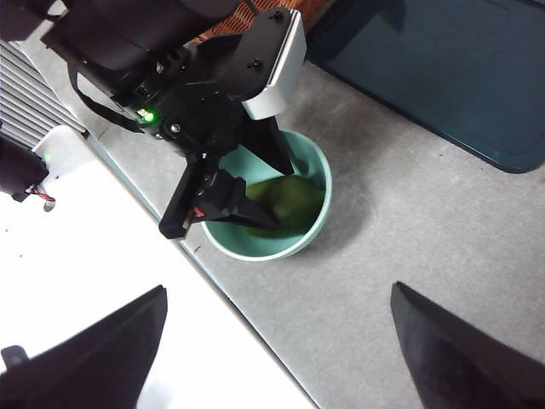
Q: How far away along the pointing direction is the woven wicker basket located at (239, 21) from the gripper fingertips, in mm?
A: 408 mm
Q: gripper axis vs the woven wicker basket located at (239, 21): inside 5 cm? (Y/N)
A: N
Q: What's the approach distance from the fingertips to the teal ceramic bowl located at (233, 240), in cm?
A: 19.6 cm
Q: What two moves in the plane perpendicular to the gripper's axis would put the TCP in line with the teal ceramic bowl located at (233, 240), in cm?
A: left: 4.0 cm, down: 7.9 cm
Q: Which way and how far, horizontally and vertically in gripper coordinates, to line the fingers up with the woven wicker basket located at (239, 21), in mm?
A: left: 48 mm, up: 108 mm
